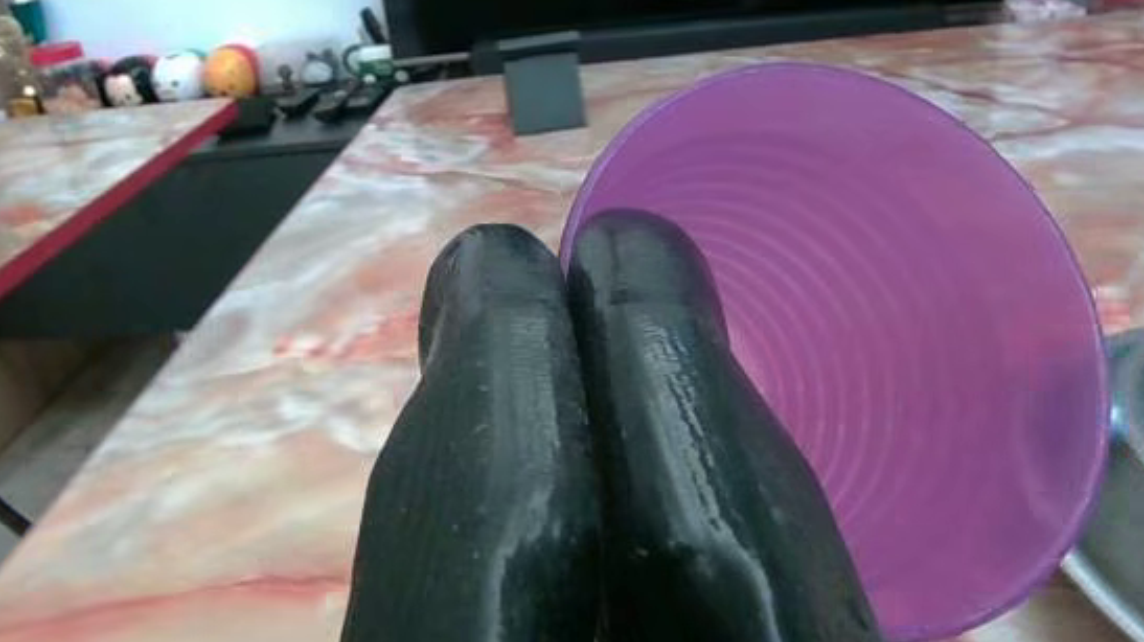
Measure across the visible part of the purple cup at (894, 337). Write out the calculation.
Real size ≈ 7.3 cm
Endpoints: (686, 92), (1071, 544)
Apparent size = √((1071 − 686)² + (544 − 92)²) = 594 px
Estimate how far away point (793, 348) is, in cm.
14.6
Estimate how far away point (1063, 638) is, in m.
0.235
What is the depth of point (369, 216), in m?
0.615
